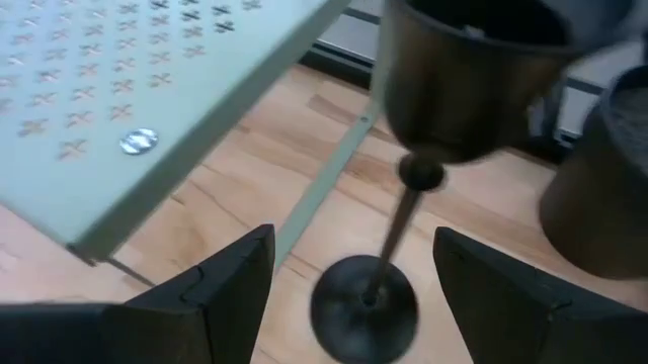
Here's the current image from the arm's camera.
Q: The gripper should point straight at the tall holder at (362, 306). How far must it move in each in-plane direction? Give it in m. Format: JSON Count right and down as positive.
A: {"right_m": 0.014, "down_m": 0.088}
Q: how far forward must the claw go to be level with the tall holder at (362, 306)
Give it in m. Format: JSON
A: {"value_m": 0.068}
